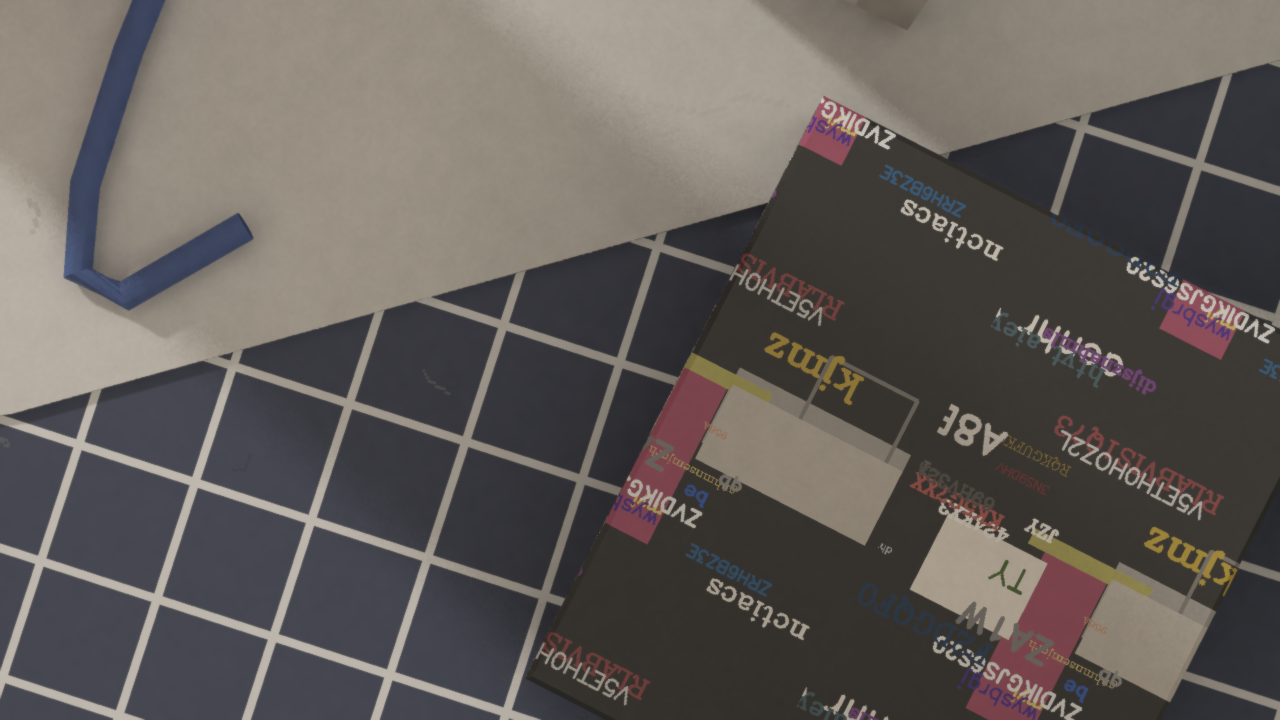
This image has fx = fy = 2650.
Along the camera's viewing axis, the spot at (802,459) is 14.1 inches out.
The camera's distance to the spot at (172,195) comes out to 15.3 inches.
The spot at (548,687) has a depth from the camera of 14.1 inches.
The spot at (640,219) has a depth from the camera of 15.3 inches.
